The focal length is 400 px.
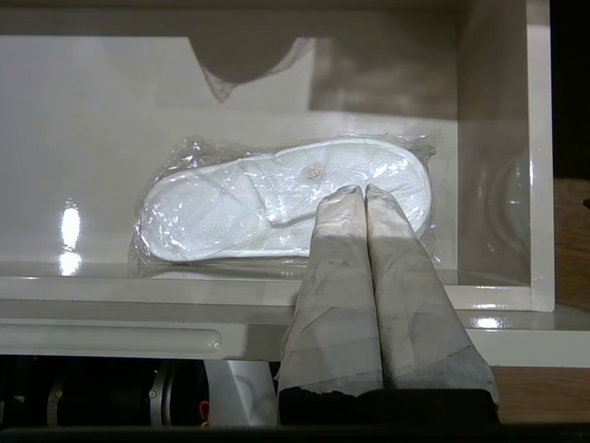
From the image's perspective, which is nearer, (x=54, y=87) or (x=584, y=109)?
(x=54, y=87)

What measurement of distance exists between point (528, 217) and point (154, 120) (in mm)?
342

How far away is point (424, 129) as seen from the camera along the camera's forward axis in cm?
36.5

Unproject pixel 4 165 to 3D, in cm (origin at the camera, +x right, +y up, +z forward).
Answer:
(-28.3, 5.5, 41.4)

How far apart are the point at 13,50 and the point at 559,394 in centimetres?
92.7

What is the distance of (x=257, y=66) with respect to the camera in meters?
0.394

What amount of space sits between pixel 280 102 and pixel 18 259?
297 mm

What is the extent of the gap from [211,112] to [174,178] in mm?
79

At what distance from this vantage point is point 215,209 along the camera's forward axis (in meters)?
0.350

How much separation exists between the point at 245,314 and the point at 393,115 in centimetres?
25.8

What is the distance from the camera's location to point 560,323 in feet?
0.578

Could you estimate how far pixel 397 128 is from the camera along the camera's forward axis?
0.370 m

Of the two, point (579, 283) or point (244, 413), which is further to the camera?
point (579, 283)

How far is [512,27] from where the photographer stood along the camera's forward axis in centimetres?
24.2

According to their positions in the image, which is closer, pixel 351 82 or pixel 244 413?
pixel 351 82

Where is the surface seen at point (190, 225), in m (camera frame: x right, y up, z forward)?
(-0.088, -0.004, 0.351)

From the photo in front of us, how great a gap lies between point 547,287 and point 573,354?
5.9cm

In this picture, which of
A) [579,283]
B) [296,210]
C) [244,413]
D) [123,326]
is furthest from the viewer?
[579,283]

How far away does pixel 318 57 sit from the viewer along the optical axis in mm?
386

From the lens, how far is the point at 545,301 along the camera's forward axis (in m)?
0.207

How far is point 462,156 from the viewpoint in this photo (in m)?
0.344

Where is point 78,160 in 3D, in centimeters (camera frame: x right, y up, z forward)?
(-20.9, 5.9, 40.6)

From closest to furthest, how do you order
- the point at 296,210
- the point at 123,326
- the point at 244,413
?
the point at 123,326 → the point at 296,210 → the point at 244,413
